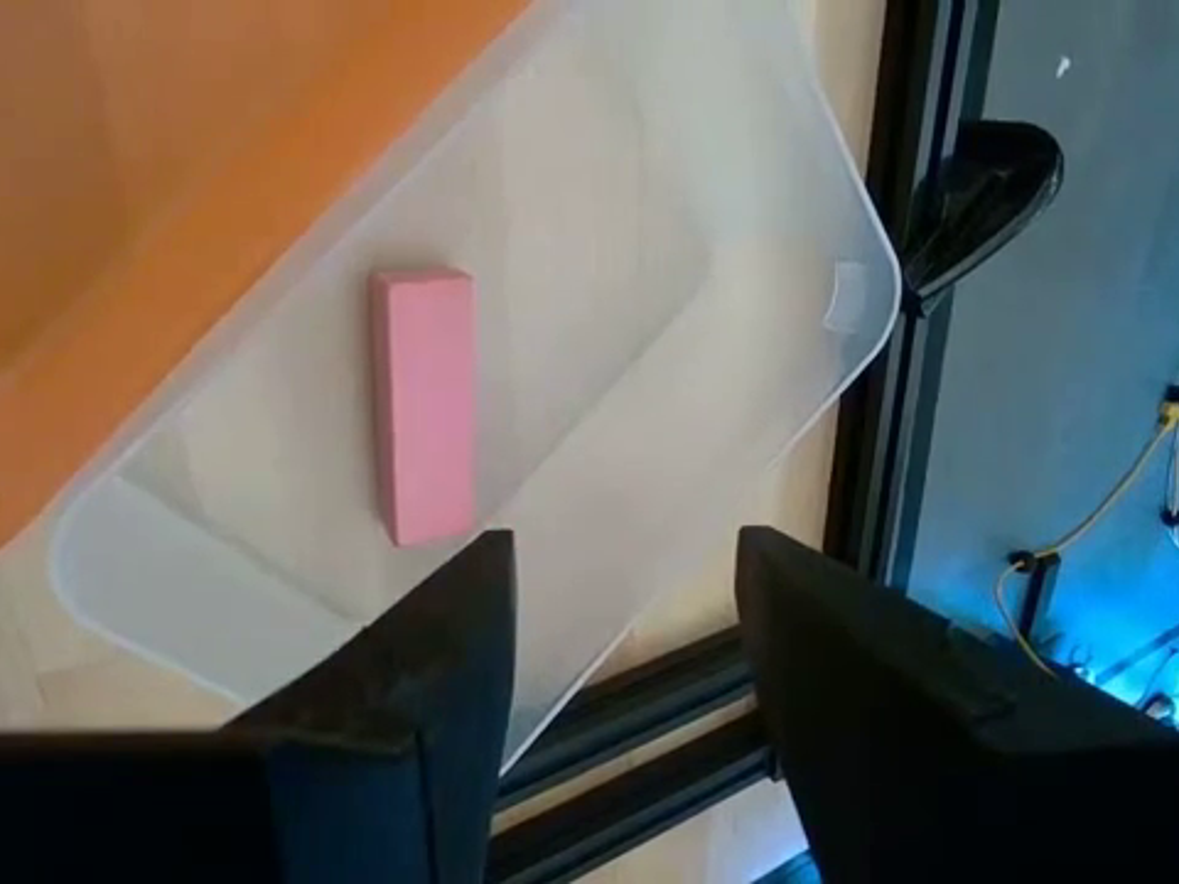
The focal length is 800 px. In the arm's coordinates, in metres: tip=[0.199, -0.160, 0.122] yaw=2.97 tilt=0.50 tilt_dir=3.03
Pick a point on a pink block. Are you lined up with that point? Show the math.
Pink block: pixel (423, 303)
Where the gripper would land: (354, 370)
Offset right in the image ≈ 0.015 m
Offset up in the image ≈ 0.019 m
Image right, in the arm's axes = (cos(yaw), sin(yaw)) = (cos(2.97), sin(2.97)) = (-0.985, 0.171)
Image up, in the arm's axes = (-sin(yaw), cos(yaw)) = (-0.171, -0.985)
Move = offset right * image right + offset up * image up = 0.015 * (-0.985, 0.171) + 0.019 * (-0.171, -0.985) = (-0.018, -0.016) m
New position = tip + move = (0.199, -0.160) + (-0.018, -0.016) = (0.181, -0.176) m
Length of the move = sqrt((-0.018)^2 + (-0.016)^2) = 0.024 m
Lined up (within 0.02 m)? 0.024 >= 0.02, so no
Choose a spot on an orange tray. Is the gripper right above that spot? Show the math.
Orange tray: pixel (50, 163)
Where the gripper would land: (354, 370)
Offset right in the image ≈ -0.063 m
Offset up in the image ≈ 0.054 m
Image right, in the arm's axes = (cos(yaw), sin(yaw)) = (cos(2.97), sin(2.97)) = (-0.985, 0.171)
Image up, in the arm's axes = (-sin(yaw), cos(yaw)) = (-0.171, -0.985)
Move = offset right * image right + offset up * image up = -0.063 * (-0.985, 0.171) + 0.054 * (-0.171, -0.985) = (0.053, -0.064) m
New position = tip + move = (0.199, -0.160) + (0.053, -0.064) = (0.252, -0.224) m
Length of the move = sqrt(0.053^2 + (-0.064)^2) = 0.083 m
Lined up (within 0.02 m)? 0.083 >= 0.02, so no
